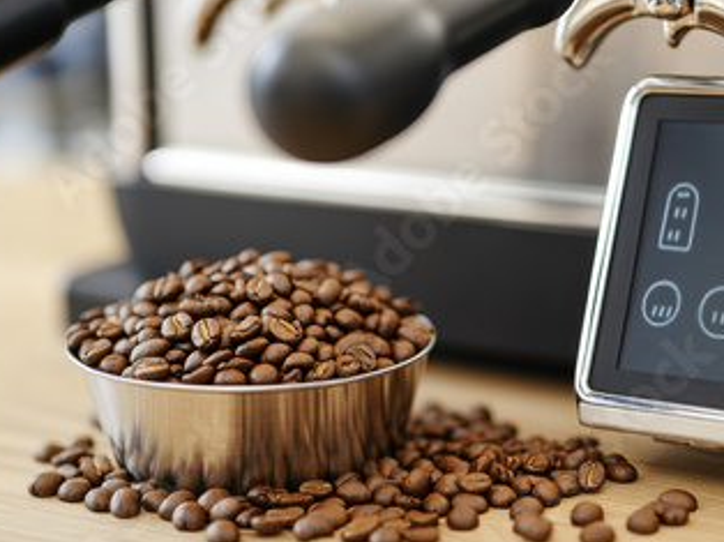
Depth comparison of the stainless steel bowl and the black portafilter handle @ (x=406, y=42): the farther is the stainless steel bowl.
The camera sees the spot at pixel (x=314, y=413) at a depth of 71.7 cm.
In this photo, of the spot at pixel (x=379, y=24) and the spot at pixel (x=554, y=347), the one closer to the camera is the spot at pixel (x=379, y=24).
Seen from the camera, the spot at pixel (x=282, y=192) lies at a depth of 89.1 cm.
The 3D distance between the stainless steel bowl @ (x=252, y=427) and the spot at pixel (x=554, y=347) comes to 15.7 cm.
